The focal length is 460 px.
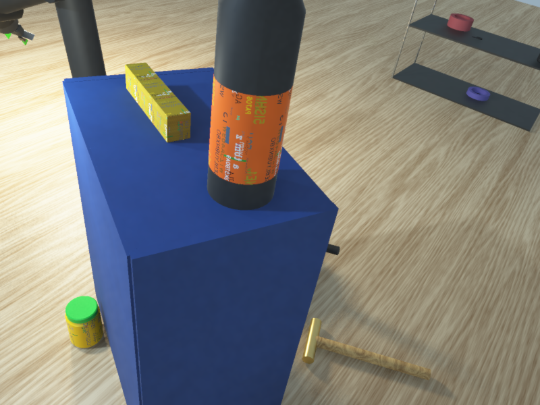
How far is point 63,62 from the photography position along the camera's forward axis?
2044mm

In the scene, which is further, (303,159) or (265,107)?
(303,159)

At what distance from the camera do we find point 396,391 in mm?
1023

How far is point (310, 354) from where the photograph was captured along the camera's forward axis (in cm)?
103.5

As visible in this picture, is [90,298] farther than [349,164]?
No

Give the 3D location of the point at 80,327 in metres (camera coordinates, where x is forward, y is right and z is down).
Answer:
(0.952, -0.388, 0.257)

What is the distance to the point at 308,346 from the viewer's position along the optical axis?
1052 mm

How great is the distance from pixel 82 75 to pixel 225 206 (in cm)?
73.1

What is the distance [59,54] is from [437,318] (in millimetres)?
1917

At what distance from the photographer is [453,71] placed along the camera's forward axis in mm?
2596

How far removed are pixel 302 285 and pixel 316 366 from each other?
44.3cm

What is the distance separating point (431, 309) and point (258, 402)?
578 millimetres

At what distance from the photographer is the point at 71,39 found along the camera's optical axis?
1065mm

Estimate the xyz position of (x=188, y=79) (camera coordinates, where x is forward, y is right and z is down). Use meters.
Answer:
(0.836, -0.146, -0.222)

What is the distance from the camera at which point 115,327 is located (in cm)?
78.9

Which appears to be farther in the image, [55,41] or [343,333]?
[55,41]

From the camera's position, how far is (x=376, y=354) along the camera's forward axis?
3.486 feet
